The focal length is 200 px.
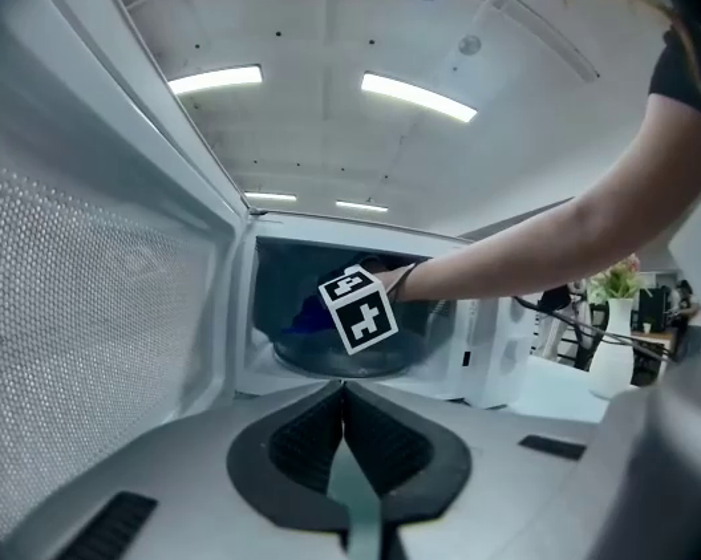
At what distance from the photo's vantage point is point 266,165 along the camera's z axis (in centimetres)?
458.1

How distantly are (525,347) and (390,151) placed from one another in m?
4.653

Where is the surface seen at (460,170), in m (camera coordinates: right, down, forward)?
(2.345, -2.335, 3.704)

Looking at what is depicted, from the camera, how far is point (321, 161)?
444.5 cm

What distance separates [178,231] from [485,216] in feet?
13.391

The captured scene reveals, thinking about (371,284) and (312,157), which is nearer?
(371,284)

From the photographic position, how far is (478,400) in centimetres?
24.7

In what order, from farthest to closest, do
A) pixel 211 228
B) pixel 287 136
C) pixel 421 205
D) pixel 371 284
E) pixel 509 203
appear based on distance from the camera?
pixel 421 205 > pixel 287 136 > pixel 509 203 > pixel 371 284 > pixel 211 228

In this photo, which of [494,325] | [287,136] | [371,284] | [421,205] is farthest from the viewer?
[421,205]

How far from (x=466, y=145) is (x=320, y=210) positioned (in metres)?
3.993

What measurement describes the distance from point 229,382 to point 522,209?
11.835 ft

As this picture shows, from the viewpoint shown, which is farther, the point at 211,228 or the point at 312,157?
the point at 312,157

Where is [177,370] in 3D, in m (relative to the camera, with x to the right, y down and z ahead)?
(-0.133, 0.071, 0.117)

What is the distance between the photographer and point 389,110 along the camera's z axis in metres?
2.741

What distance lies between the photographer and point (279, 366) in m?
0.271

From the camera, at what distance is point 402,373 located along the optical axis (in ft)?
0.947

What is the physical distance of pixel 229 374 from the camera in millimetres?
200

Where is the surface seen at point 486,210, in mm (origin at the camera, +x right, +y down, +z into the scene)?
(2412, -1235, 3093)

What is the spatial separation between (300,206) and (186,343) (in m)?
5.965

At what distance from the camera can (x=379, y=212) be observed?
225.97 inches

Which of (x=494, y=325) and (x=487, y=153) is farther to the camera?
(x=487, y=153)

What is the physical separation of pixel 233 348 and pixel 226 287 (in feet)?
0.278

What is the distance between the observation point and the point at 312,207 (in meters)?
5.572
